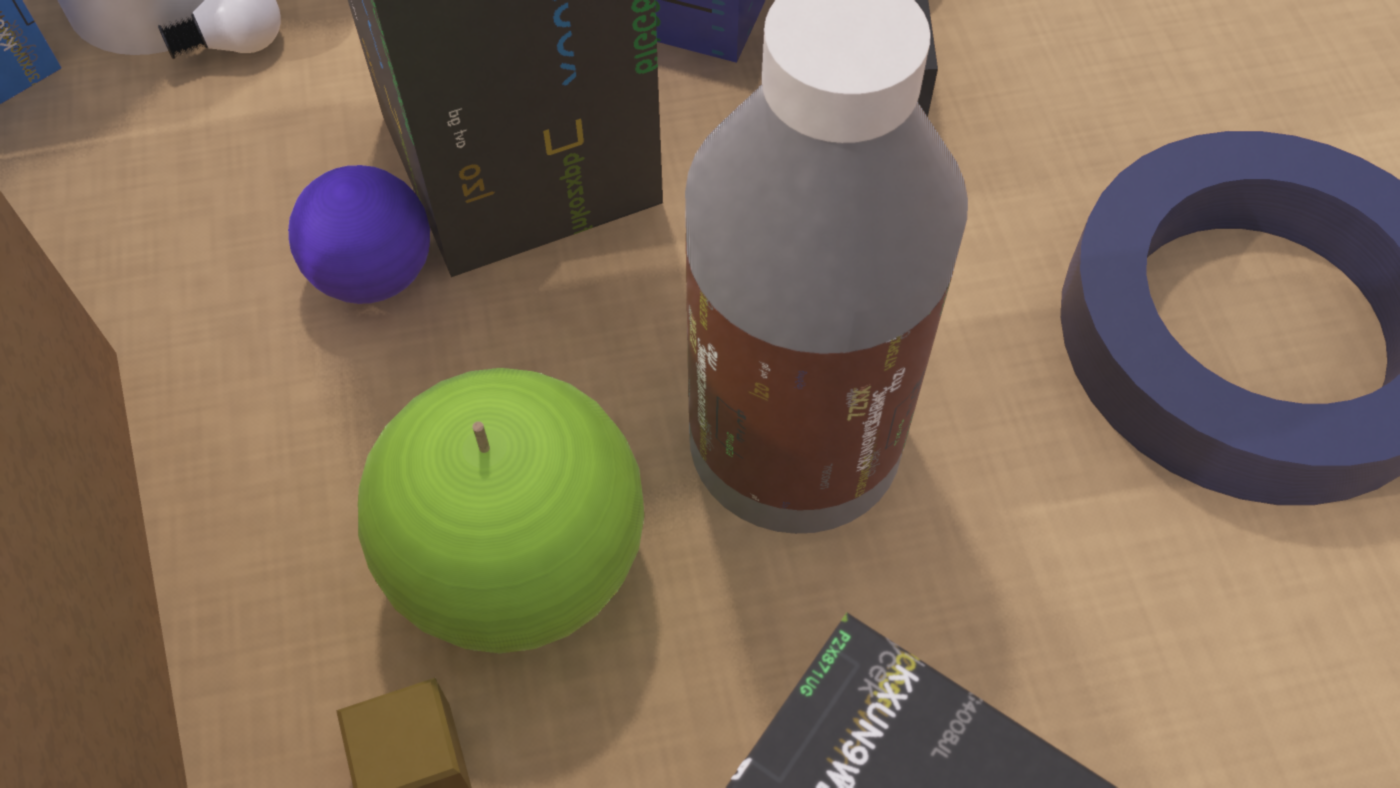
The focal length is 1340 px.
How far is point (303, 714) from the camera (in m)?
0.338
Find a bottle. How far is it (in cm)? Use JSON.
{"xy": [818, 266], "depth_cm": 26.4}
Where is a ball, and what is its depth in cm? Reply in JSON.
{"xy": [359, 234], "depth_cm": 36.9}
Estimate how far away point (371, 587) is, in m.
0.355
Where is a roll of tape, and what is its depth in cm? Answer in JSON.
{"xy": [1175, 387], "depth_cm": 35.7}
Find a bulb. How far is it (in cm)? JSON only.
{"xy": [225, 27], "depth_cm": 43.4}
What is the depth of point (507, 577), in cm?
29.9
